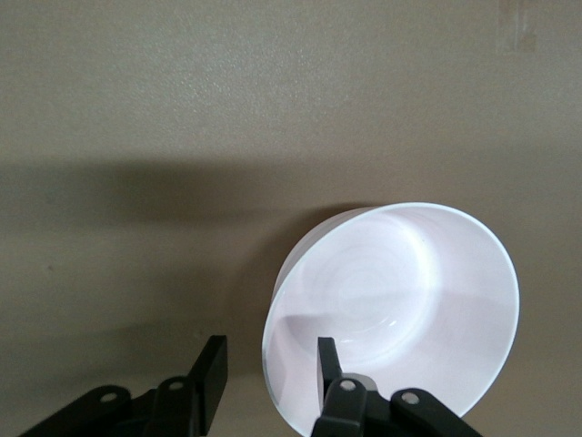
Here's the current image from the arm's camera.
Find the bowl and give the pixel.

(401, 309)

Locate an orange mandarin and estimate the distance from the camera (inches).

I'd need a view that shows the orange mandarin, and this one doesn't.

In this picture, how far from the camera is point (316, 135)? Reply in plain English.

Roughly 6.6 inches.

